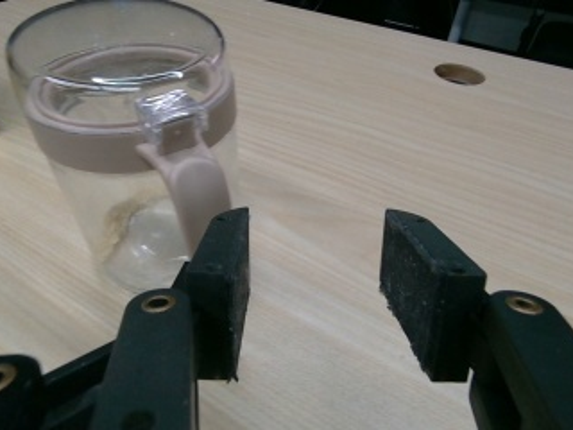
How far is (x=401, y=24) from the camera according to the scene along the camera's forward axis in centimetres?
180.0

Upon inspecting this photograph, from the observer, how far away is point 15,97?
32.1 centimetres

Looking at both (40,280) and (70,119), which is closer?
(70,119)

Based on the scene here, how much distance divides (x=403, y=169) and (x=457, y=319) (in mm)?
214

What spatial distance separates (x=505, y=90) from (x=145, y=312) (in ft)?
1.337

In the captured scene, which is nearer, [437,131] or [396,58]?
[437,131]

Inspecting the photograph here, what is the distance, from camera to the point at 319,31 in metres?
0.463

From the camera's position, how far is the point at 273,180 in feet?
0.850

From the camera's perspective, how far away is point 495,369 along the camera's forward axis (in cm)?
6.7

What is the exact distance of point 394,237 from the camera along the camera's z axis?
9.3cm

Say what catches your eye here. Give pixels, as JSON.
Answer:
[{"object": "cup", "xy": [126, 153]}]

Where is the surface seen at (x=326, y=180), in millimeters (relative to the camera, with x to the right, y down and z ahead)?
(27, -23, 262)

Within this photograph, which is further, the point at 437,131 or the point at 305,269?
the point at 437,131

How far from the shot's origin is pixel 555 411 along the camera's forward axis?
0.153 feet

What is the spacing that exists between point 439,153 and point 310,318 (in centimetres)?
17.5

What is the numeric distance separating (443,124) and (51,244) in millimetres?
295

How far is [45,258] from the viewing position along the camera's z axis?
0.669ft

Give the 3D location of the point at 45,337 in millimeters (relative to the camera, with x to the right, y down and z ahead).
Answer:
(-108, 55, 173)
